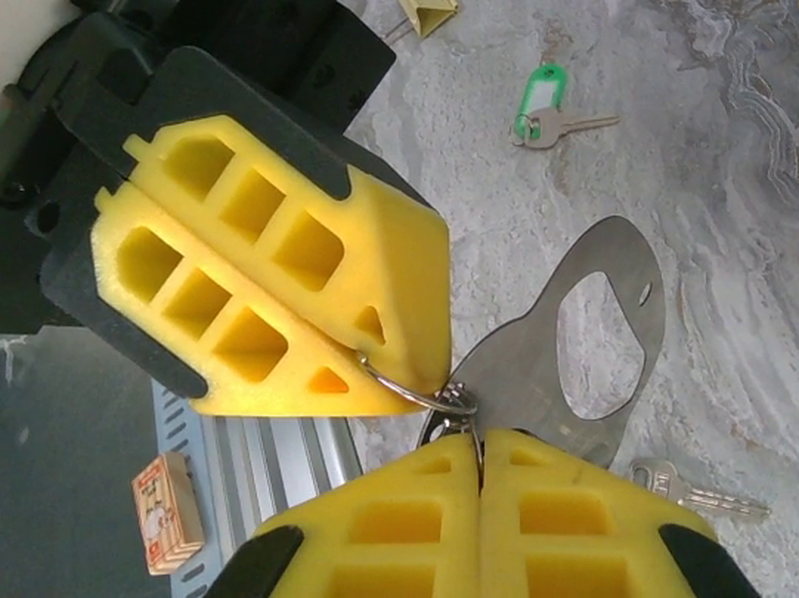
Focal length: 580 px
1. What left-right and up-down translation of the end effector aligns it with the yellow binder clip at (x=421, y=3), leaving depth alone? (in meters)
0.037 m to the left, 0.053 m up.
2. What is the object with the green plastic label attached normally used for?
It is normally used to open a lock.
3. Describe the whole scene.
Yellow gripper fingers reach in from the bottom edge, and another black and yellow gripper is at the upper left, with a metal ring between them. A flat grey metal piece and some keys lie on a grey marbled surface. At the lower left there is a metal rail and a small printed wooden block.
4. In your own frame, how far and which ways do you need to move to touch the green-headed key at (x=536, y=102)? (in meters)
0.036 m to the right, 0.003 m up, 0.270 m forward.
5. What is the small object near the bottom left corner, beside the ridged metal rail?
A wooden block with printed pictures
6. depth of the yellow binder clip at (x=421, y=3)
(in meters)
0.401 m.
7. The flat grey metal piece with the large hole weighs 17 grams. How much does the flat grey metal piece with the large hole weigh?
It weighs 17 grams.
